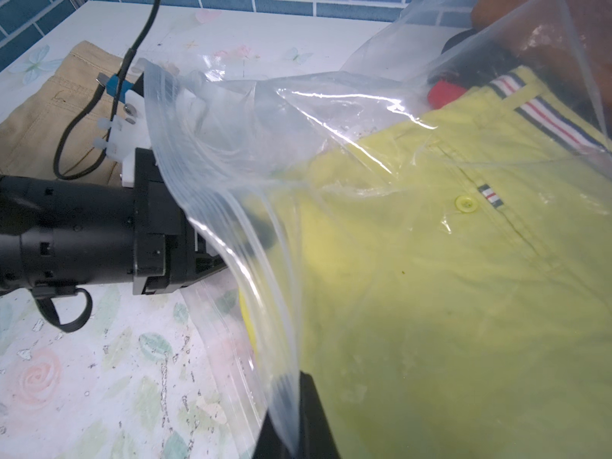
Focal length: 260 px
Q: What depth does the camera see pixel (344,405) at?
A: Its depth is about 152 millimeters.
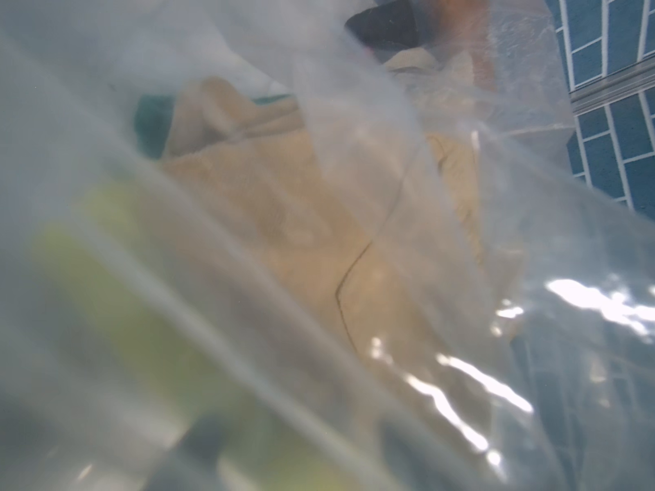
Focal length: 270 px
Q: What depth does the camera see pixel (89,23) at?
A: Its depth is about 119 millimeters.
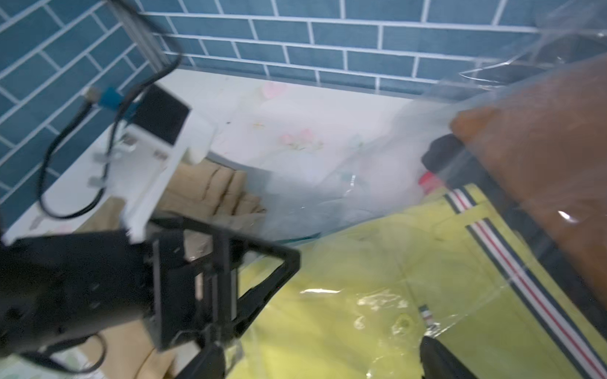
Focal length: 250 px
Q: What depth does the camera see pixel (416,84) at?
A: Its depth is about 453 millimeters.
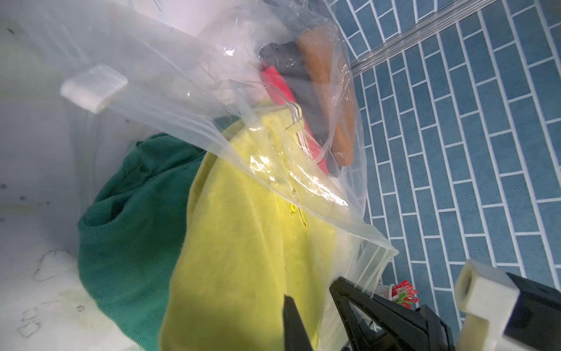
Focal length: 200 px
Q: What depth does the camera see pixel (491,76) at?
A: Its depth is about 483 millimeters.
